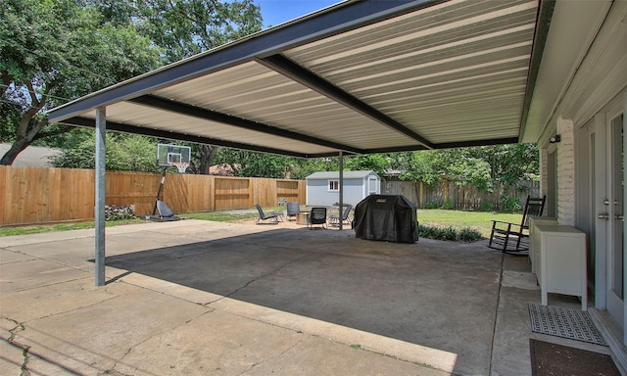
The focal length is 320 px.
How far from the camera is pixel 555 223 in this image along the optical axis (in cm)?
447

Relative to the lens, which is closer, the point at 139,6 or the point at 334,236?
the point at 334,236

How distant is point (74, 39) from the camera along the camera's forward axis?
12023 millimetres

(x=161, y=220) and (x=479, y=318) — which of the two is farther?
(x=161, y=220)

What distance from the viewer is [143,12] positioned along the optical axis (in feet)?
59.3

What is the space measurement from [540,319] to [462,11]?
9.79 ft

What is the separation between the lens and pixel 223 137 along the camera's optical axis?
7664mm

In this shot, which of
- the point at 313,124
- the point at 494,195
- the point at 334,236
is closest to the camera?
the point at 313,124

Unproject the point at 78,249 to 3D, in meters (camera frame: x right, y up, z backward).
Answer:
(-5.08, -1.33, -6.87)

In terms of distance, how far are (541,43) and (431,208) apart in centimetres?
1651

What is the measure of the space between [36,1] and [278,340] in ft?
48.1

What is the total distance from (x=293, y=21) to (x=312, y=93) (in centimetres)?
191

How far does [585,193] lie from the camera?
3.91m

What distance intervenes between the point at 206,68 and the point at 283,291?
283cm

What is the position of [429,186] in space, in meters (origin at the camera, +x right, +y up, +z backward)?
(6.82, 0.09, -18.64)

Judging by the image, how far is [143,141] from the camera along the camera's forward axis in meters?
15.7

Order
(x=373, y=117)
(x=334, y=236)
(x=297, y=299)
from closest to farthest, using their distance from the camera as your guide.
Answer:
1. (x=297, y=299)
2. (x=373, y=117)
3. (x=334, y=236)

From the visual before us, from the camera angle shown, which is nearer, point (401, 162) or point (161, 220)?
point (161, 220)

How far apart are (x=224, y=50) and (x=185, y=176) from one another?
13.5 metres

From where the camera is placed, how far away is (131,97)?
3.95m

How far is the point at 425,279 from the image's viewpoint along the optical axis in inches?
183

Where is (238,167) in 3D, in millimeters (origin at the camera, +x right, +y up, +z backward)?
(-7341, 1967, -31062)

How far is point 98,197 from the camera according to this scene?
14.3 feet
